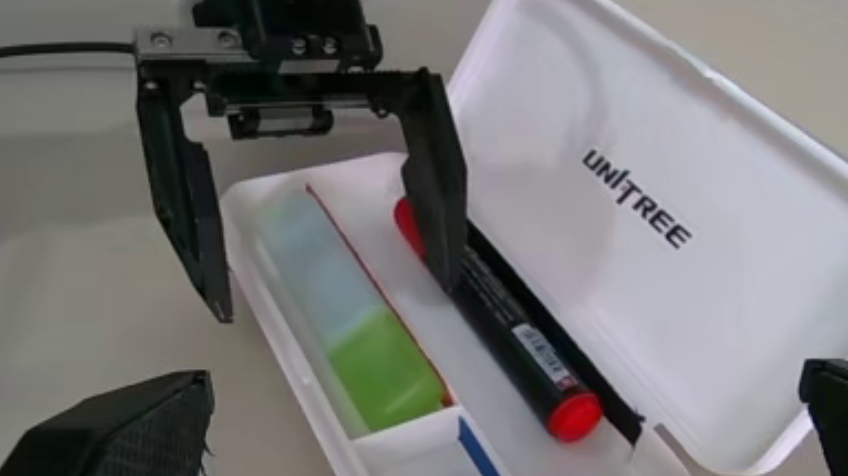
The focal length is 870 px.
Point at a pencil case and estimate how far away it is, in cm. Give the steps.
Location: (787, 266)
Edges: (333, 464), (780, 116)
Size in the image = sqrt((780 - 333)^2 + (464 - 116)^2) = 566 px
True size: about 15.9 cm
Depth = focal length * true size / size in the image = 870 * 15.9 / 566 = 24.4 cm
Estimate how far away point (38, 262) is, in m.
0.326
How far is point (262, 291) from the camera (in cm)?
29.1
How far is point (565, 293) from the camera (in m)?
0.294
